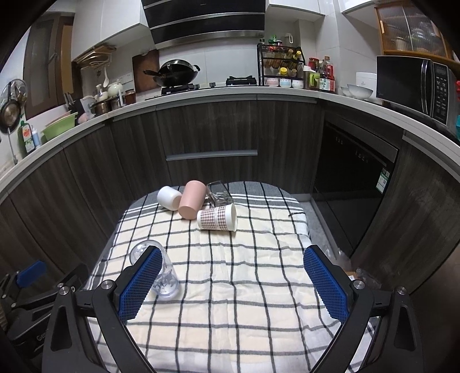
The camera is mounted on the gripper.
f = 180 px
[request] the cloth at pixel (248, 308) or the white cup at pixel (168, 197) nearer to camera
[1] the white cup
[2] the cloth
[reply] [2] the cloth
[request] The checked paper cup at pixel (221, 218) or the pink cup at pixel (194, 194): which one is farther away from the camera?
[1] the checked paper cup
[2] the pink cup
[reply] [2] the pink cup
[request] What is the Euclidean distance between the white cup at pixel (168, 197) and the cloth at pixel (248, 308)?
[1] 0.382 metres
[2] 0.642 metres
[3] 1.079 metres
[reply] [1] 0.382 metres
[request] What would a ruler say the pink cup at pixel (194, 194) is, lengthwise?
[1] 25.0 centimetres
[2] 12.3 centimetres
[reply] [2] 12.3 centimetres
